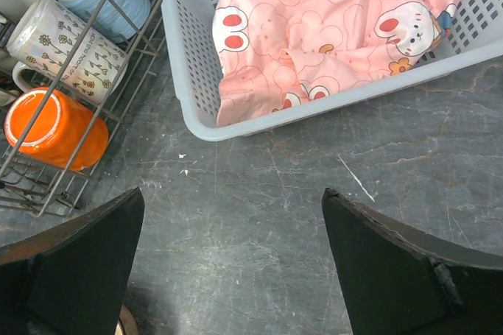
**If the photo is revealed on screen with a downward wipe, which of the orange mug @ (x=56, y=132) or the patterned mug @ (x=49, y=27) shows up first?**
the patterned mug

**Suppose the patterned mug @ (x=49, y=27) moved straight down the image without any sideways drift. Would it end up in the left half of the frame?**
yes

